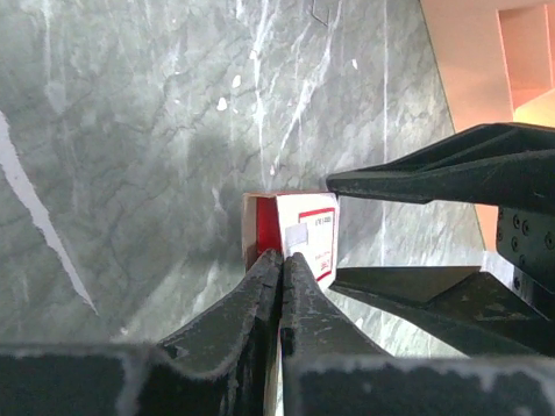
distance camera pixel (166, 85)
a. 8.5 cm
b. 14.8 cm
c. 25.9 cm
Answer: b
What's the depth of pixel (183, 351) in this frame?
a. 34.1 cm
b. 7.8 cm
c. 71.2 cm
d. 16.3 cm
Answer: b
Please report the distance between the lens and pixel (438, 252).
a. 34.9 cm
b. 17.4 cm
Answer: a
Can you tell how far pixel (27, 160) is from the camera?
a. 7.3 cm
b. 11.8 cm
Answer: b
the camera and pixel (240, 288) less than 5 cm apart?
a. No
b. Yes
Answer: a
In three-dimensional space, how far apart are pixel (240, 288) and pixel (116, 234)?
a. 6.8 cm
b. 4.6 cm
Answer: b
